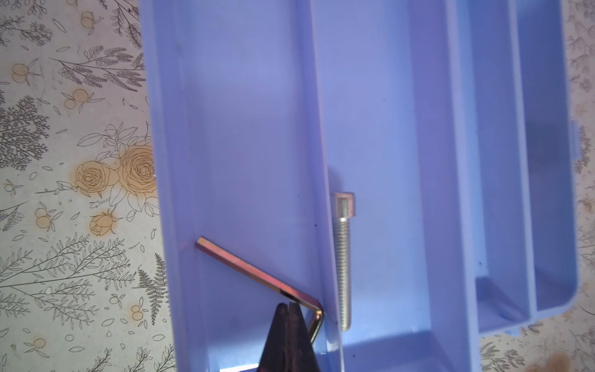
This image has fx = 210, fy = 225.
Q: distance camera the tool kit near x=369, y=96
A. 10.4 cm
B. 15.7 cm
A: A
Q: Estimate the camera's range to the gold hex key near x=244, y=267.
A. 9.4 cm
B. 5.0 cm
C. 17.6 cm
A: A
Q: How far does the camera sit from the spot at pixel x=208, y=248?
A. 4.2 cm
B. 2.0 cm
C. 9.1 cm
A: C
